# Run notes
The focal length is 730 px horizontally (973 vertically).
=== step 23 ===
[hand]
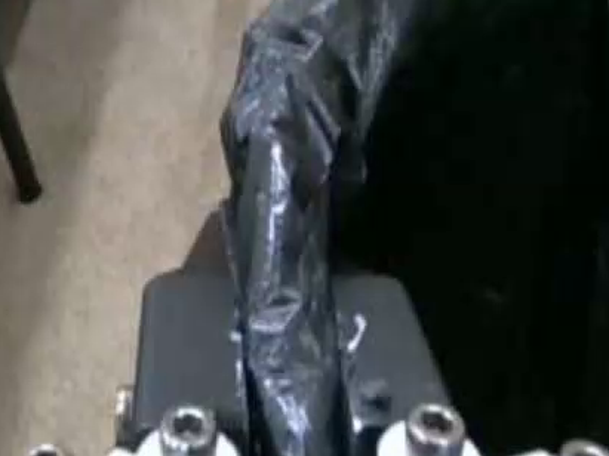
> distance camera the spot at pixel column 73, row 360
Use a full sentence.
The range from the camera to the spot at pixel column 73, row 360 is 25.3 in.
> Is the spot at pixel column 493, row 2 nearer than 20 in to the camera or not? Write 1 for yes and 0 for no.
1
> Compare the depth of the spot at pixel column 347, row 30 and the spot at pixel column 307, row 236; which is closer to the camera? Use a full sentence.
Depth-wise, of the spot at pixel column 347, row 30 and the spot at pixel column 307, row 236, the nearer is the spot at pixel column 307, row 236.
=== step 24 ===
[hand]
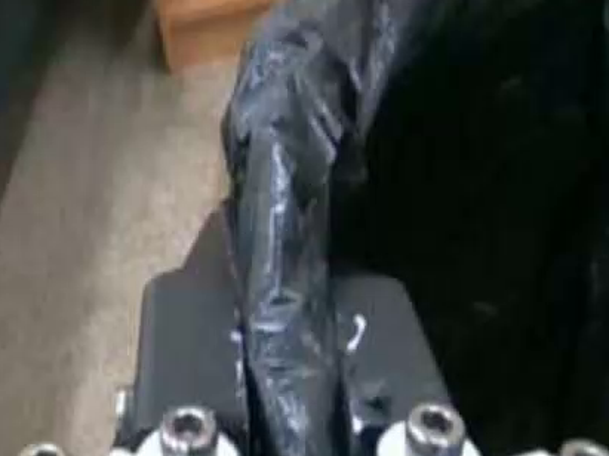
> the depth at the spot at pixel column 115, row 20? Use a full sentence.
The spot at pixel column 115, row 20 lies at roughly 47.4 in from the camera.
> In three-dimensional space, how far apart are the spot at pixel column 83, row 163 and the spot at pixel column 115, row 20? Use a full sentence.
The spot at pixel column 83, row 163 and the spot at pixel column 115, row 20 sit about 13.0 in from each other.
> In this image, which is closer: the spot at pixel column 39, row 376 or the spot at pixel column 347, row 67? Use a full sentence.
The spot at pixel column 39, row 376 and the spot at pixel column 347, row 67 differ in depth, and the closer of them is the spot at pixel column 347, row 67.
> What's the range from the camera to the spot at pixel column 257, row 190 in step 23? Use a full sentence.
The spot at pixel column 257, row 190 in step 23 appears at a camera distance of 4.5 in.
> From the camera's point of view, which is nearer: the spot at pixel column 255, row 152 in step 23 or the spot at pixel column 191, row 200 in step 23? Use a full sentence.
The nearer to the camera, of the spot at pixel column 255, row 152 in step 23 and the spot at pixel column 191, row 200 in step 23, is the spot at pixel column 255, row 152 in step 23.
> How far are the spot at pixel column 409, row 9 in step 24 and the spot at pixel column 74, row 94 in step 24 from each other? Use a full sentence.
The direct distance between the spot at pixel column 409, row 9 in step 24 and the spot at pixel column 74, row 94 in step 24 works out to 38.8 in.
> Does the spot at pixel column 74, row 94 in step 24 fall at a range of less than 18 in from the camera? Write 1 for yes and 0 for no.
0
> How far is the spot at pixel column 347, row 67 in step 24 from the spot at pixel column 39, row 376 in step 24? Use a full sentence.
The 3D distance between the spot at pixel column 347, row 67 in step 24 and the spot at pixel column 39, row 376 in step 24 comes to 25.2 in.
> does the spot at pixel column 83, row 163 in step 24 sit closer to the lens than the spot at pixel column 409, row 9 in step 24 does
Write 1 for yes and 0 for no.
0
